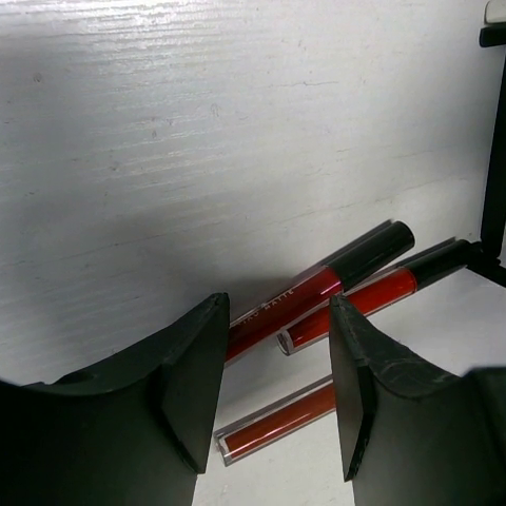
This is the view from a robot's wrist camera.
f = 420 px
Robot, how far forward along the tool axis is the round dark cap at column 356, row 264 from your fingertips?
2 centimeters
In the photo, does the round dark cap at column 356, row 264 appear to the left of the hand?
no
